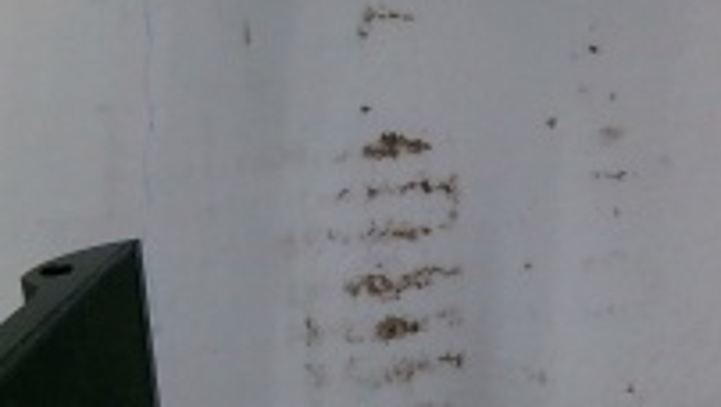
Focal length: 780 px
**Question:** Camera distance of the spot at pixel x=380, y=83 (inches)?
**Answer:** Close to 7.9 in.

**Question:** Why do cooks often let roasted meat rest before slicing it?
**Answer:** Resting helps the meat keep more of its juices when it is cut.

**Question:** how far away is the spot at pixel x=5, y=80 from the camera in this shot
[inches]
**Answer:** 8.1 in from the camera.

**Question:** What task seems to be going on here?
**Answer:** It may be wiping marks off a pale surface, but the photo doesn't show enough to be sure.

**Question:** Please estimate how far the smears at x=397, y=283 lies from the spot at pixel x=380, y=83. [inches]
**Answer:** I get 2.0 in.

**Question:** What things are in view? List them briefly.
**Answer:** Pale surface, brownish marks, dark angular part

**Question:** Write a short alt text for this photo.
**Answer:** Rows of brownish marks run down a pale surface, with a dark angular part at the lower left.

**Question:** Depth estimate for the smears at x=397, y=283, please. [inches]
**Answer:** Estimated at 7.6 in.

